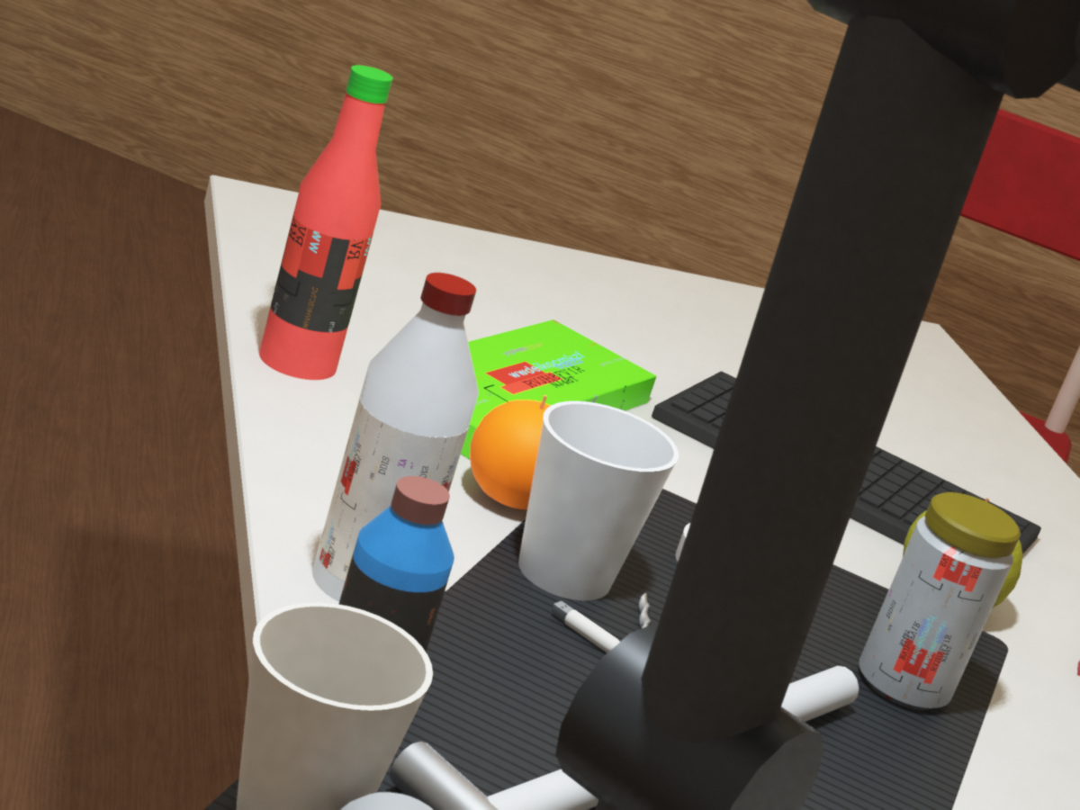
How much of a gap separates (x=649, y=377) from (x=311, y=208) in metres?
0.331

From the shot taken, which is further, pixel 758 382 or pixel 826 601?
pixel 826 601

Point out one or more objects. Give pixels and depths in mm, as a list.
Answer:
- bottle [328, 239]: 1331 mm
- jar [939, 601]: 1157 mm

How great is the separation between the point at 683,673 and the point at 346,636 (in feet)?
0.963

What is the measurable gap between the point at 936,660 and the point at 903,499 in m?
0.296

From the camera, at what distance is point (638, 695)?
69.3 cm

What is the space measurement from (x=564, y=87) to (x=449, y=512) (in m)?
2.347

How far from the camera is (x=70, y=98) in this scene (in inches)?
152.47

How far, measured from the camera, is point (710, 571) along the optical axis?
652 mm

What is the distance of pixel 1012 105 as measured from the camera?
127.34 inches

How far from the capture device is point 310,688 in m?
0.929

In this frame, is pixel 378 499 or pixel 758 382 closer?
pixel 758 382

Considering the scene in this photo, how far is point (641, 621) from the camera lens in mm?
1188

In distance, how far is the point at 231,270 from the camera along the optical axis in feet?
5.007

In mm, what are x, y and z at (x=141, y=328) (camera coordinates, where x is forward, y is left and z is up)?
(3148, 677, 131)

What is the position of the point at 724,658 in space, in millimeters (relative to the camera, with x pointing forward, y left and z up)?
(660, -66, -90)

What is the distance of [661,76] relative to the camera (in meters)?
3.431

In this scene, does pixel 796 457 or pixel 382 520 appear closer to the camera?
pixel 796 457
